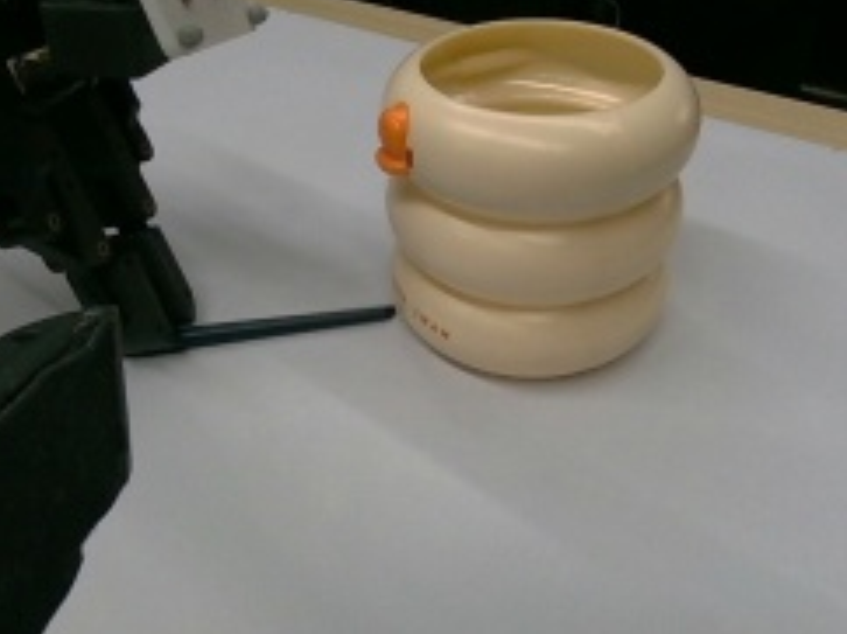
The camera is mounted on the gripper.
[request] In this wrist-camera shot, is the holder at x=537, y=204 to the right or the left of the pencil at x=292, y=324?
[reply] right
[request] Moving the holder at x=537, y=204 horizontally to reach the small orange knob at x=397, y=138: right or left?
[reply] left
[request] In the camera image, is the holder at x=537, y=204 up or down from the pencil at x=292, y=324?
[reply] up
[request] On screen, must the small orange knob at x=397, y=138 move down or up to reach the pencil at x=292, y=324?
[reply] down
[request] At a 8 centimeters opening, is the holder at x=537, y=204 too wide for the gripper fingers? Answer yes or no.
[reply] yes
